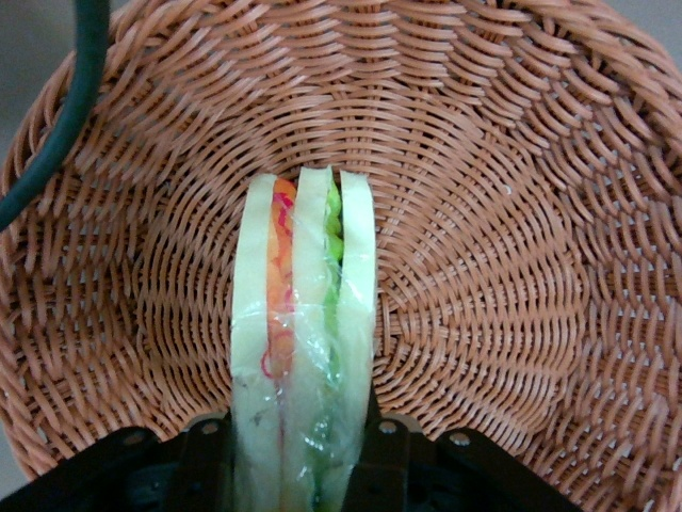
camera to pixel (398, 124) distance pls
Use a full sentence.
From the viewpoint of this photo, pixel (398, 124) is 18.0 centimetres away.
Between the basket @ (512, 213) and pixel (216, 378), what's the distance? Use a full sentence. It may not be in the frame, in which case answer 'unknown'.
The 3D distance between the basket @ (512, 213) and pixel (216, 378) comes to 16.0 centimetres.
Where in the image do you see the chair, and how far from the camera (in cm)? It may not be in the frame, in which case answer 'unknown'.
unknown
